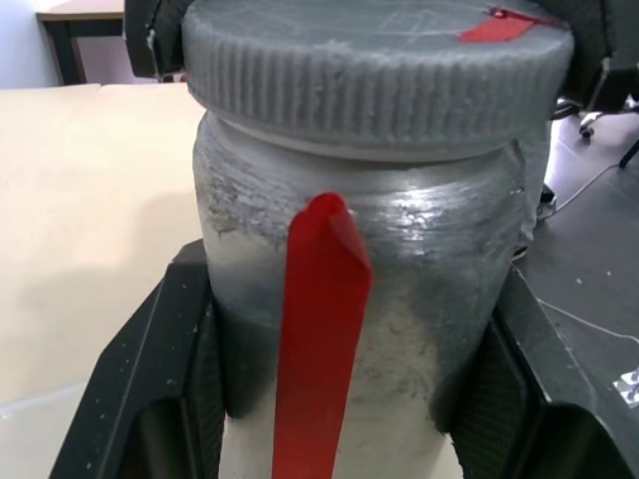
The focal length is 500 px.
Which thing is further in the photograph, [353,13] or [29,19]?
[29,19]

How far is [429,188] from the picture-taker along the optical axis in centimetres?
5.6

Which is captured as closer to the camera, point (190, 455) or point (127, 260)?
point (190, 455)

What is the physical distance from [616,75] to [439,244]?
30mm

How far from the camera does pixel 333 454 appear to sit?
71mm

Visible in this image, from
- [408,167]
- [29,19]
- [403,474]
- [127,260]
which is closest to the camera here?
[408,167]

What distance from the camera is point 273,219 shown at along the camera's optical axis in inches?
2.29

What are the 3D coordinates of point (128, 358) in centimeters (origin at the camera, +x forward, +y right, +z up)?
(6.2, -2.4, -1.5)

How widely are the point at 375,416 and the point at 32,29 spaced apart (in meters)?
1.153

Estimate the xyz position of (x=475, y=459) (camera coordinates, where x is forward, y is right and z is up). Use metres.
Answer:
(0.073, 0.022, -0.031)

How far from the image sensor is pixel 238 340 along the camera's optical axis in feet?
0.225

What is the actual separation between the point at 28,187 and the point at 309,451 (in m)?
0.425

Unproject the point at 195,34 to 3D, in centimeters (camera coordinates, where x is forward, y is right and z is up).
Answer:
(5.6, -1.4, 2.4)

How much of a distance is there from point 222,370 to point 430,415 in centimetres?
3.1

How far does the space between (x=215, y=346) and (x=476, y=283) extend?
3.7 cm

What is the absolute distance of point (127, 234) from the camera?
0.350m

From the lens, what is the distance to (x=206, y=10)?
5.9 cm

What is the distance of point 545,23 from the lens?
6.4cm

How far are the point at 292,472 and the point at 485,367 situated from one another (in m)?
0.031

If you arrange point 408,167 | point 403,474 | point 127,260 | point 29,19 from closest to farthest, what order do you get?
point 408,167, point 403,474, point 127,260, point 29,19

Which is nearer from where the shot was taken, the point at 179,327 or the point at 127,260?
the point at 179,327

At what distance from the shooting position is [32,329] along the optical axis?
0.882 feet

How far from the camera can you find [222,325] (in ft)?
0.232
